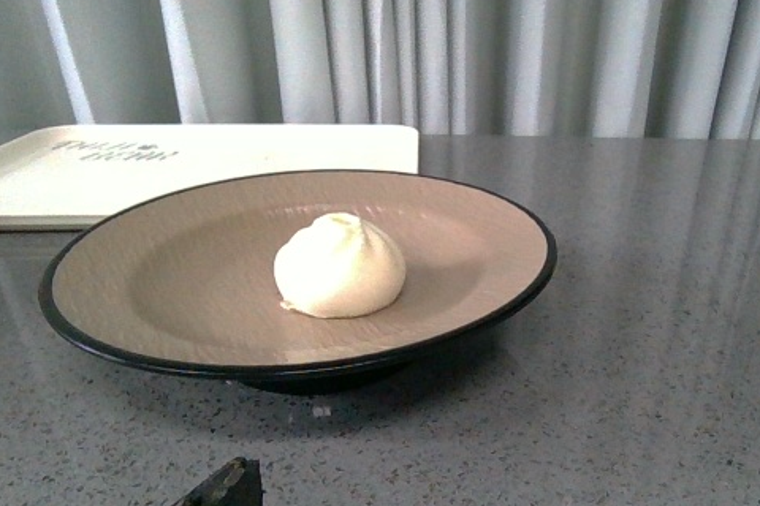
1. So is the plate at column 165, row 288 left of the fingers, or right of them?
left
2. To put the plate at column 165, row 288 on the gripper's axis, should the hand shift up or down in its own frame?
down
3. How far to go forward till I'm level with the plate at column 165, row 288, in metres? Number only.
0.185
